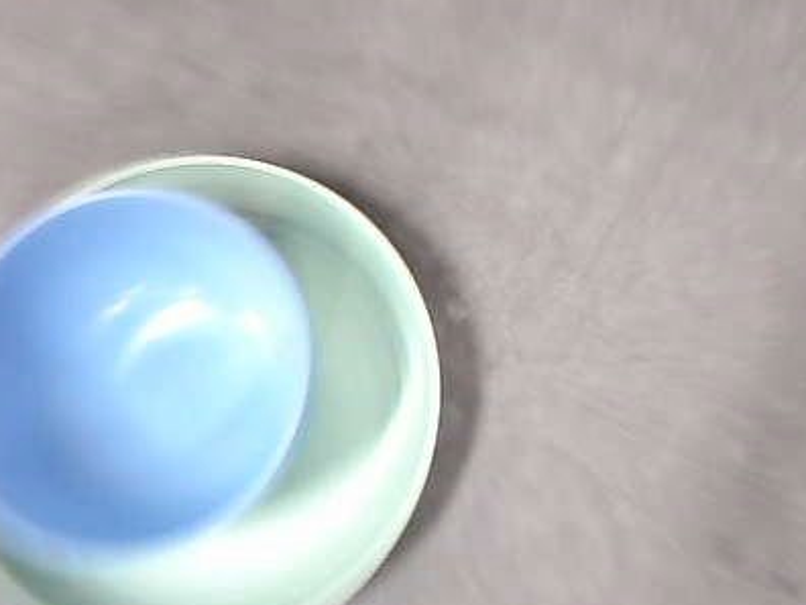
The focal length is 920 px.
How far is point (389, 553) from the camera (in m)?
0.35
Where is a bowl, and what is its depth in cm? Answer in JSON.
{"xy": [127, 353], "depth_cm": 36.5}
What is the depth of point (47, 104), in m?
0.40
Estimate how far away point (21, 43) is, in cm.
40.1
